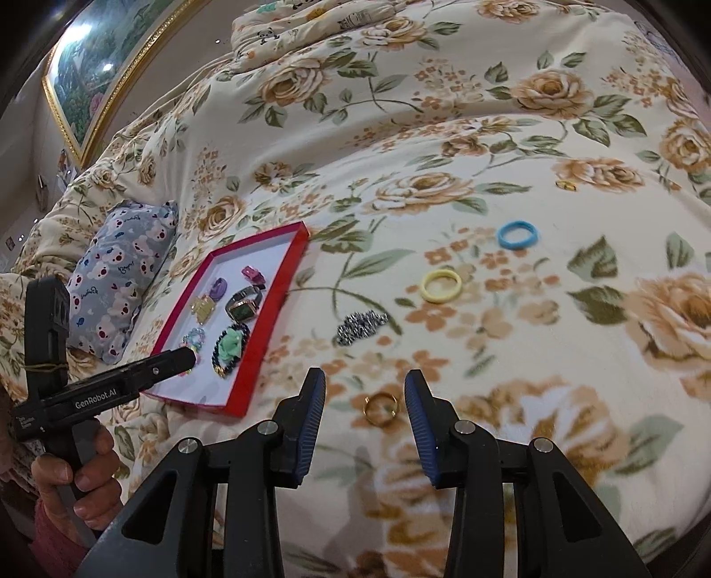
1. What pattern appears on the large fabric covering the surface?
Roses with green leaves
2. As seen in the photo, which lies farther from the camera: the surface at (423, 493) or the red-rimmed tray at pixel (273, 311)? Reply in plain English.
Of the pair the surface at (423, 493) and the red-rimmed tray at pixel (273, 311), the one farther out is the red-rimmed tray at pixel (273, 311).
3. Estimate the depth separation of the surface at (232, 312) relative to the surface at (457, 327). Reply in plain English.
The front-to-back separation from the surface at (457, 327) back to the surface at (232, 312) is 0.113 m.
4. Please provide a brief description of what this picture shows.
Black grippers are positioned over a floral bedspread on which a chain and several ring-shaped items lie beside a red-rimmed tray holding watches and other small accessories.
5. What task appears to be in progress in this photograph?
Collecting small accessories into a tray
